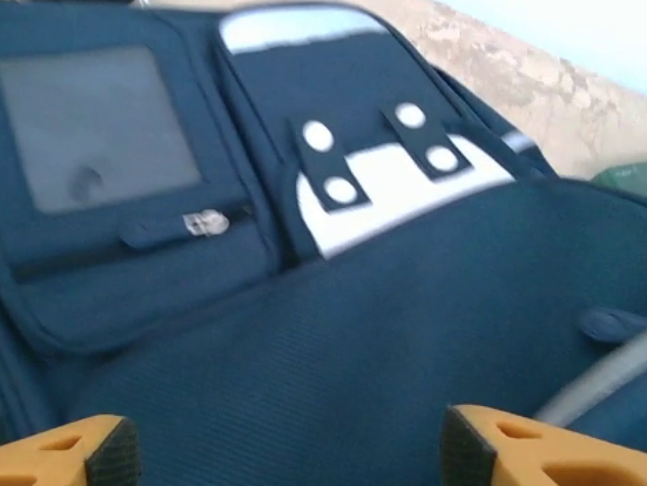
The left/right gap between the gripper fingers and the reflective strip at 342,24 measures 33 millimeters right.
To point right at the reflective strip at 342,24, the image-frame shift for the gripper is up.
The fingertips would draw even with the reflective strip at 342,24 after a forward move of 304 millimeters.
